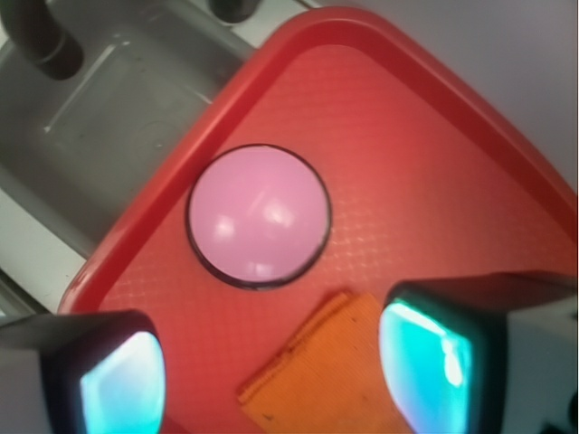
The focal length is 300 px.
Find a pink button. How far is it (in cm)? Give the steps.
Location: (259, 216)
Opposite edges: (202, 172), (313, 261)
Apparent size = sqrt((313 - 202)^2 + (261 - 172)^2) = 142 px
Actual size ≈ 7.2 cm
Depth = focal length * actual size / apparent size = 300 * 7.2 / 142 = 15.2 cm
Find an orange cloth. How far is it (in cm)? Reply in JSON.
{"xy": [335, 381], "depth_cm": 17.0}
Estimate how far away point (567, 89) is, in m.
0.143
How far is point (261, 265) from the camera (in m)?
0.150
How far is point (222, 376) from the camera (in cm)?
17.8
